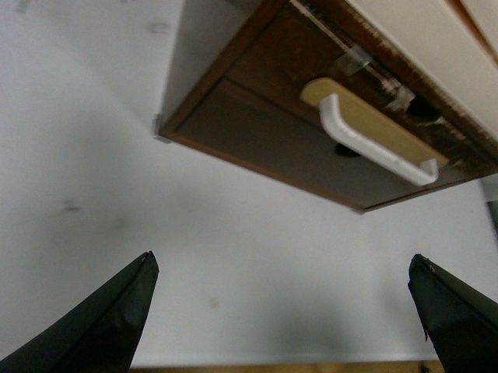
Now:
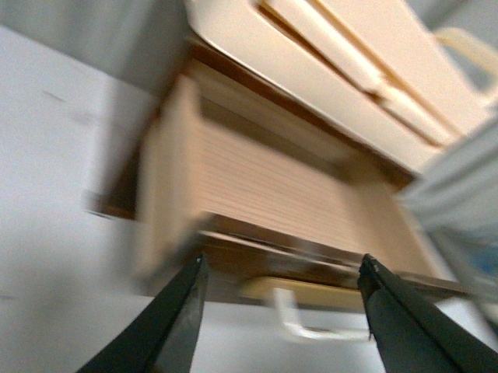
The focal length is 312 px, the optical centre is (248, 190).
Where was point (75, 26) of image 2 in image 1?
out of view
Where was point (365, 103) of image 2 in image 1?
[487, 66]
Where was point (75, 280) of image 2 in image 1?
[129, 217]
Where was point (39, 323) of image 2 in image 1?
[97, 254]
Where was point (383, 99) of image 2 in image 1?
out of view
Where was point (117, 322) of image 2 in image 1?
[165, 260]
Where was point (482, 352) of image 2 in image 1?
on the gripper
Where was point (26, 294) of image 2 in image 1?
[85, 225]
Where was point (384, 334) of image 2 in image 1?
on the gripper
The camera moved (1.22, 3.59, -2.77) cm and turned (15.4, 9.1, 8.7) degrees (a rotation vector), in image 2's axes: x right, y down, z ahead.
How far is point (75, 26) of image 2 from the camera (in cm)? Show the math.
Same point in image 1: out of view, so can't triangulate
Estimated depth ~ 44.2 cm
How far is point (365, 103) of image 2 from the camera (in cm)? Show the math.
Same point in image 1: (487, 66)
Lens distortion: small
Corrected for the turn = (487, 66) rotated by (-15.4, -9.1, -8.7) degrees = (391, 137)
Shift in y = 137 - 103 = 34 px
Pixels from centre = 137 - 190 = -53 px
Depth = (focal length * move down - pixels from centre * move ahead) / shift = (312 * 3.59 - (-53) * (-2.77)) / 34 = (1120.08 - 146.81) / 34 = 973.27 / 34 = 28.6 cm
